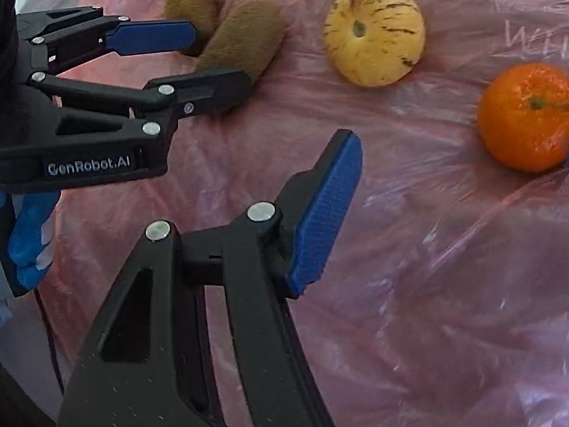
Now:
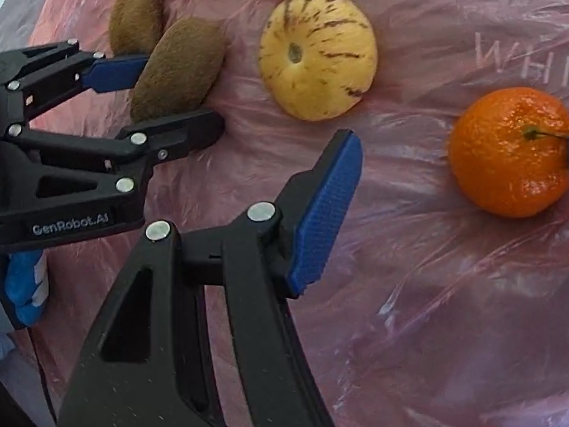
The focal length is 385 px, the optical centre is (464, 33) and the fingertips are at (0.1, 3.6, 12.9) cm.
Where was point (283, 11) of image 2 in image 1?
out of view
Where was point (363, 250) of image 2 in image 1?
[411, 192]
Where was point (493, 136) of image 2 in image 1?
[514, 105]
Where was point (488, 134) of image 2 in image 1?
[510, 104]
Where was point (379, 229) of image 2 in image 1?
[424, 175]
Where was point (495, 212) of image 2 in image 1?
[515, 167]
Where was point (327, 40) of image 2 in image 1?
[389, 18]
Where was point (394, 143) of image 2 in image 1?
[437, 108]
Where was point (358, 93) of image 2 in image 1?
[410, 63]
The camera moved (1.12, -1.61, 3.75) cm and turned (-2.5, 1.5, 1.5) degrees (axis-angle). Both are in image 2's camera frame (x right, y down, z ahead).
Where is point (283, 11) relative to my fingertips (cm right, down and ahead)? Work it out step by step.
Same point in image 1: out of view, so can't triangulate
Depth by eye ≈ 14.3 cm
Right of the camera ≈ -7.3 cm
Down from the camera ≈ -0.9 cm
Offset = (right, down, depth) - fingertips = (-7.3, -0.9, 14.3) - (0.1, 3.6, 12.9) = (-7.4, -4.5, 1.4) cm
Is that point where the fingertips would close? no
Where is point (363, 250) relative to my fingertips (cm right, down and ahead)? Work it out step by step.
Same point in image 1: (411, 192)
Lens distortion: too large to triangulate
Depth by eye ≈ 11.6 cm
Right of the camera ≈ -3.5 cm
Down from the camera ≈ 7.6 cm
Offset = (right, down, depth) - fingertips = (-3.5, 7.6, 11.6) - (0.1, 3.6, 12.9) = (-3.6, 4.0, -1.3) cm
Is that point where the fingertips would close? no
